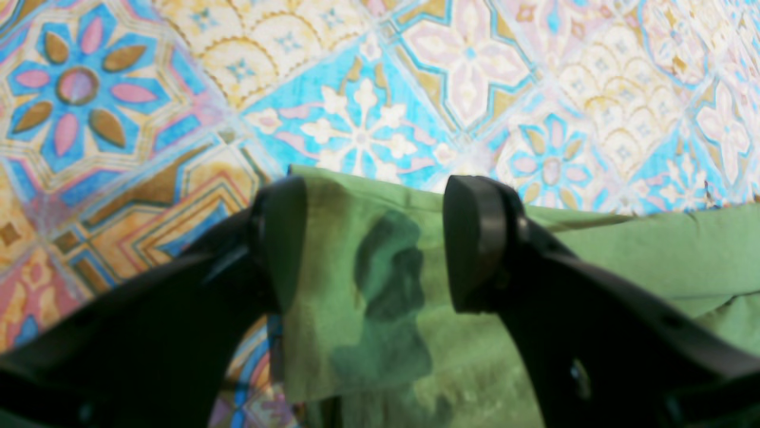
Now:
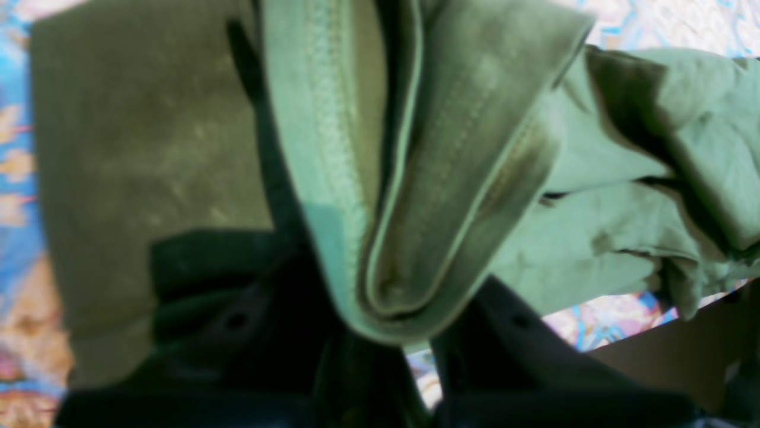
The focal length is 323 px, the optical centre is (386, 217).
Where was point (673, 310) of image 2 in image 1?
out of view
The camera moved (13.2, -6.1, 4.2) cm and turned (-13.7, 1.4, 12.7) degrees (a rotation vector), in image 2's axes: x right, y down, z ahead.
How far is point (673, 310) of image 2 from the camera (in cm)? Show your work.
Same point in image 1: out of view, so can't triangulate
Depth ≈ 22.4 cm
